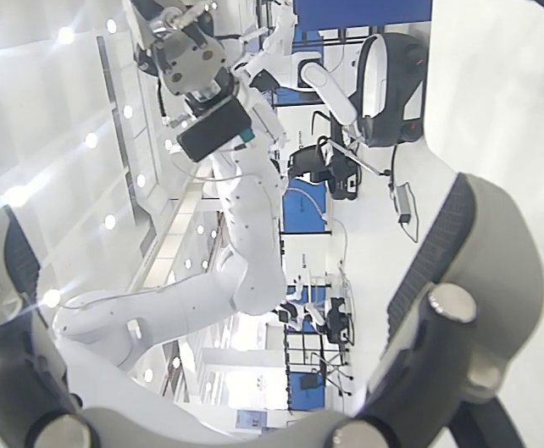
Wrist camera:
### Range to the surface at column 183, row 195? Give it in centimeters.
714cm

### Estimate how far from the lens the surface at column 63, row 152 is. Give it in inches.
185in

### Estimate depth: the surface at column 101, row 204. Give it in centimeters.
544cm

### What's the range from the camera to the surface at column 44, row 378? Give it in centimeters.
7cm

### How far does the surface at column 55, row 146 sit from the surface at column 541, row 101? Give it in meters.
5.10m

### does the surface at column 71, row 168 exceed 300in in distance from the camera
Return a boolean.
False

